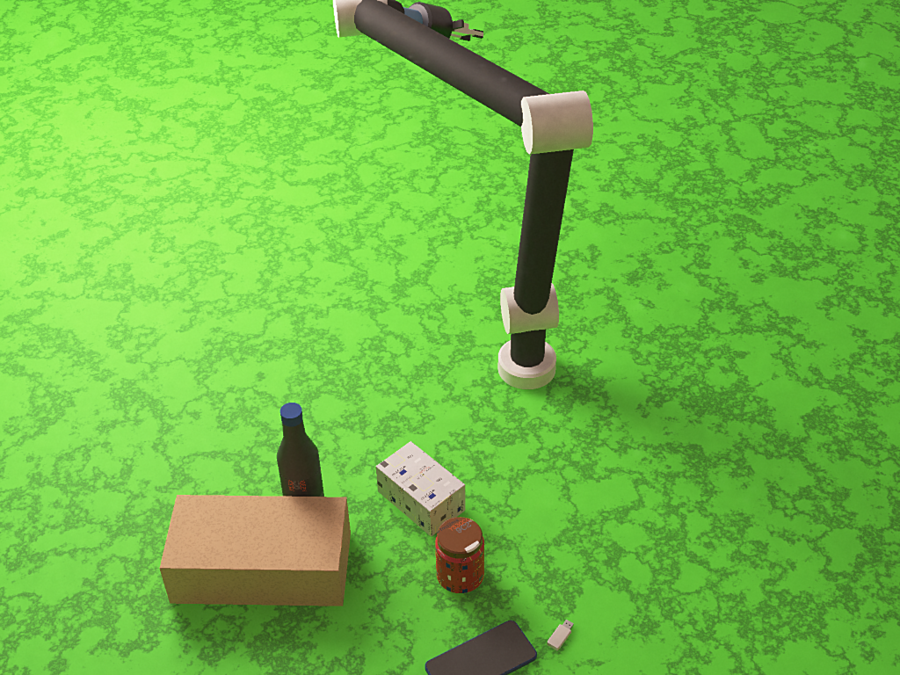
Is the separation between point (499, 54) and the camera under 20 ft? True or false?
=> True.
Is distance camera to the box at pixel (421, 488) smaller than 9 ft? True or false?
=> True.
What's the distance to the USB stick at pixel (560, 635) from the camera position (feet)?
=> 5.6
Tell me the distance between the camera and the bottle at pixel (298, 456). [feet]
=> 5.7
Distance of the phone at pixel (486, 654) from the lens (feet)?
=> 5.5
I need the actual distance from the phone at pixel (486, 654) to the box at pixel (421, 488), not the on-screen one. [feet]
=> 0.9
Kindly provide the distance between point (273, 279) and the USB stick at pixel (560, 635). [feet]
=> 2.9
Report the depth value at point (221, 504). [feet]
=> 5.8
